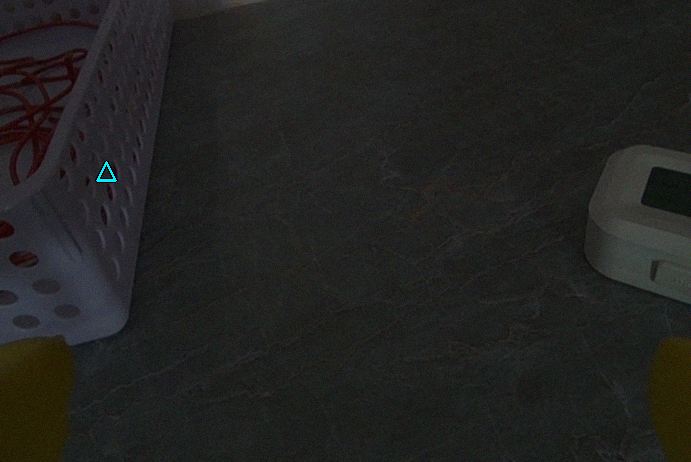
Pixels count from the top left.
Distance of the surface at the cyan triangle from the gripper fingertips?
17.0 centimetres.
